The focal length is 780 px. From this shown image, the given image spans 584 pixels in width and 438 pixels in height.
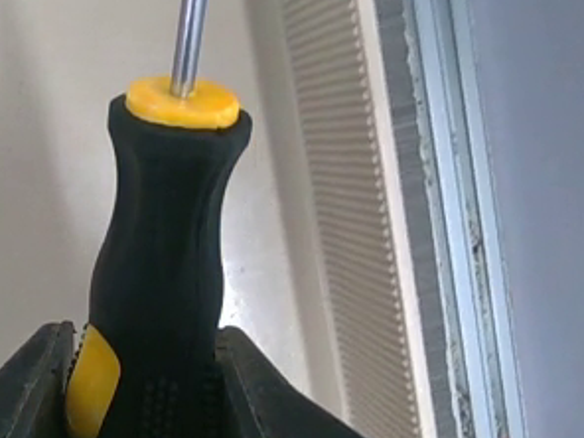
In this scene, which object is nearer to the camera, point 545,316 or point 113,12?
point 113,12

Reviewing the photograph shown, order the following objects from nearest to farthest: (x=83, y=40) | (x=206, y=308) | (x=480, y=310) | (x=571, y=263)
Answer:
(x=206, y=308), (x=83, y=40), (x=571, y=263), (x=480, y=310)

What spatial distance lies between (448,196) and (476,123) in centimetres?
5.3

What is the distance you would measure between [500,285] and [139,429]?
412 millimetres

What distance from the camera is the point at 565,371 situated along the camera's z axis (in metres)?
0.463

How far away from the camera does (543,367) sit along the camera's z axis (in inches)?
18.85

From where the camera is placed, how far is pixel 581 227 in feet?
1.403

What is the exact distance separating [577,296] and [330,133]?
0.306m

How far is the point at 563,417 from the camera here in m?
0.473

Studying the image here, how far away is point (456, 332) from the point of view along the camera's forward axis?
1.492 feet

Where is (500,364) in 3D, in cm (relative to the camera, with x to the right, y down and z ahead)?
(12.0, 8.6, 48.3)

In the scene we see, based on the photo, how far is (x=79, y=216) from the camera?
175 mm

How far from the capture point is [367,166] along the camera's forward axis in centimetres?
16.4

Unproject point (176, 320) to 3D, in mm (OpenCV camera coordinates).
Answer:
(-15, 13, 99)

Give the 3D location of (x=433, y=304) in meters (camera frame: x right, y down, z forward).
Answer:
(0.073, 0.046, 0.431)

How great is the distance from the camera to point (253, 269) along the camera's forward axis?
0.191 metres

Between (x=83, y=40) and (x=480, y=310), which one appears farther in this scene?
(x=480, y=310)

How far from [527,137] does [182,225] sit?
1.245 feet

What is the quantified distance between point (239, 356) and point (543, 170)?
13.92 inches

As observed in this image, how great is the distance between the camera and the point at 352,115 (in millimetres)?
166

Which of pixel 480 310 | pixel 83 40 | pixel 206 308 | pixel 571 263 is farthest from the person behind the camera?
pixel 480 310

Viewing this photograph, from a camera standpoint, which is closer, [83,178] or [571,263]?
[83,178]

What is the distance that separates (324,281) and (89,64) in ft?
0.254
